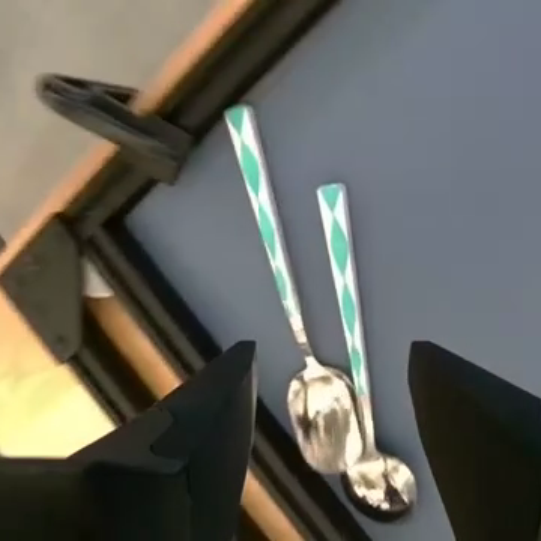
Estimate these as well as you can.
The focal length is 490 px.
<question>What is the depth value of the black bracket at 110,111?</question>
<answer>0.214 m</answer>
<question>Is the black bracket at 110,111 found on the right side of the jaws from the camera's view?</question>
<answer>no</answer>
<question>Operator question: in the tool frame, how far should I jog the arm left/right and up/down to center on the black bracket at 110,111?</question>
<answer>0.089 m left and 0.050 m up</answer>
